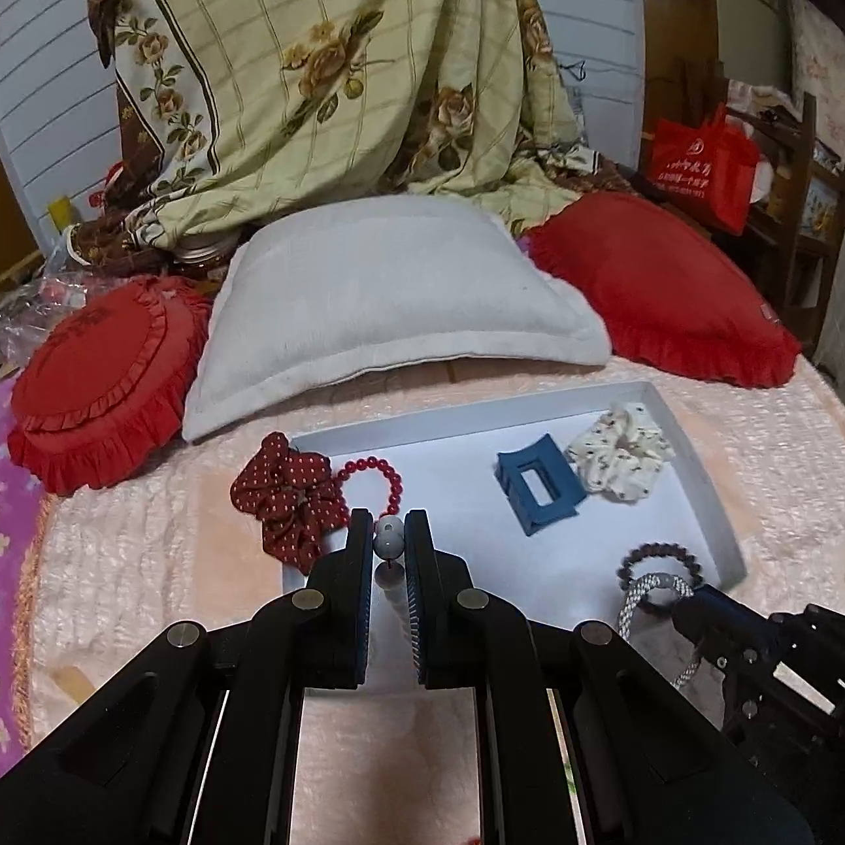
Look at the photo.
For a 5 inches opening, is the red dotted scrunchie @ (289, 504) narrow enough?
Yes
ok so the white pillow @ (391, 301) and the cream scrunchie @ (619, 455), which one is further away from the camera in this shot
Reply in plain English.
Depth comparison of the white pillow @ (391, 301) and the cream scrunchie @ (619, 455): the farther is the white pillow.
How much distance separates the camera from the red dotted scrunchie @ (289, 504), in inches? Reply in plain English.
The z-distance from the camera to the red dotted scrunchie @ (289, 504) is 10.3 inches.
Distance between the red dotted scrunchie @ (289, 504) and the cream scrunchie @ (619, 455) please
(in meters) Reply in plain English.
In the real scene, the red dotted scrunchie @ (289, 504) and the cream scrunchie @ (619, 455) are separated by 0.249 meters, point to point.
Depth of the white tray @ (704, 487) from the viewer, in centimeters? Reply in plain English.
From the lens, the white tray @ (704, 487) is about 25.6 centimeters away.
